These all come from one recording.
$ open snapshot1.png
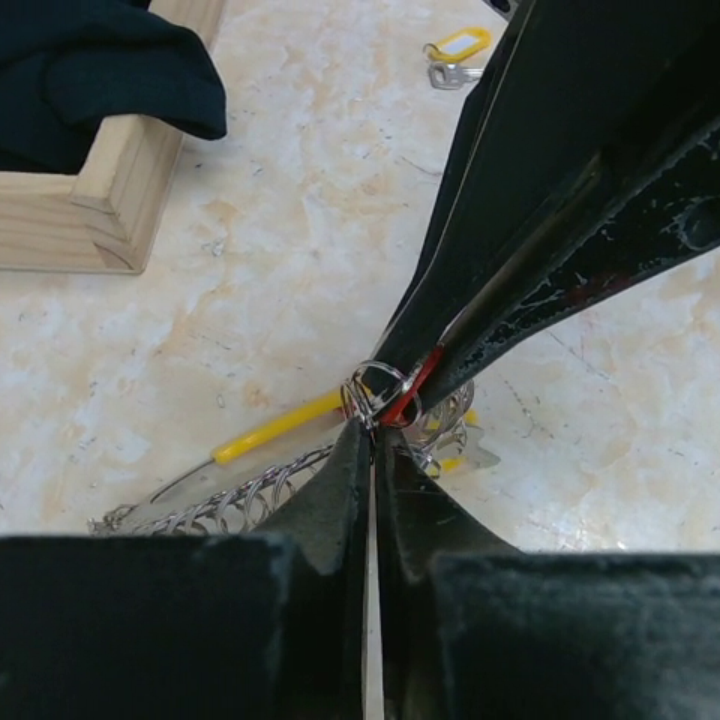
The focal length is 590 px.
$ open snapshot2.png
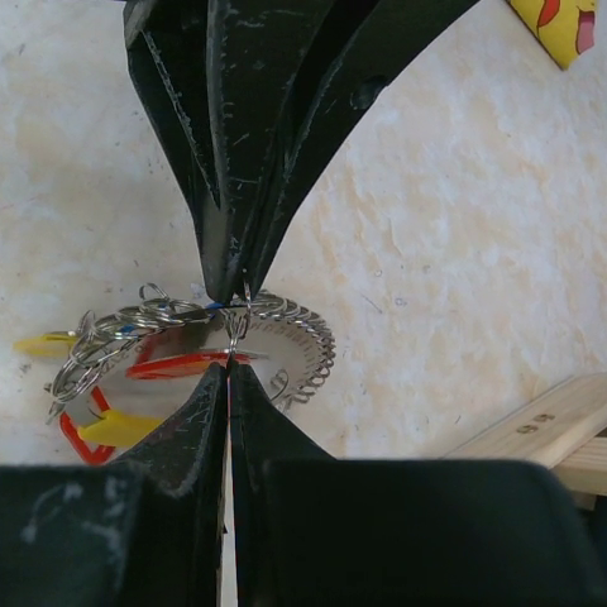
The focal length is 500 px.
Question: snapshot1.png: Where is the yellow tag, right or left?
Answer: Right

